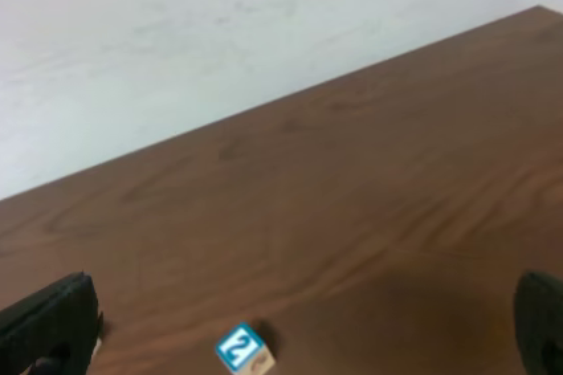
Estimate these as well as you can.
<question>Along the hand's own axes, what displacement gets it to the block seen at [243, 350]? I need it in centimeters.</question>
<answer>4.3 cm left, 20.1 cm down and 15.8 cm forward in the hand's frame.</answer>
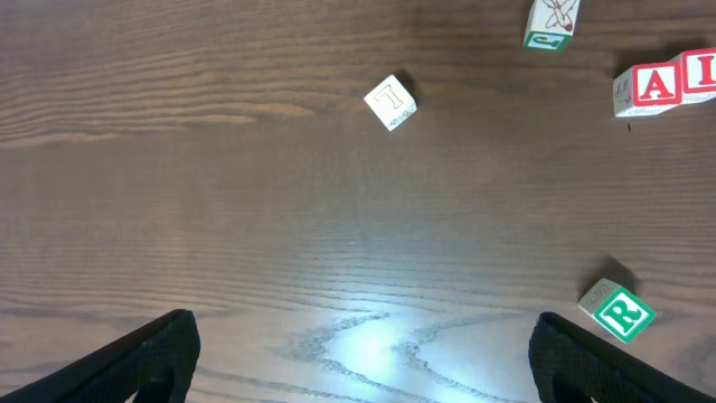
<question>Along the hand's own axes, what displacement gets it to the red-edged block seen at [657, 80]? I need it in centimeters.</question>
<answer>20.4 cm right, 3.9 cm up and 18.8 cm forward in the hand's frame.</answer>
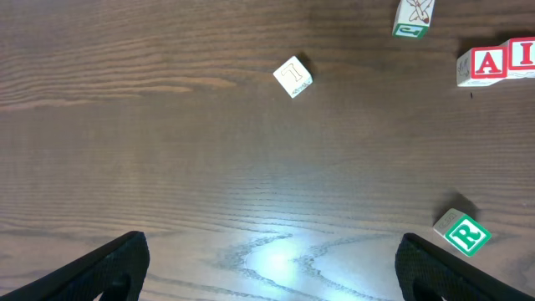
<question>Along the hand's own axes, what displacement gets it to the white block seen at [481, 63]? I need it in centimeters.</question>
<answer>19.6 cm right, 3.5 cm up and 18.7 cm forward in the hand's frame.</answer>
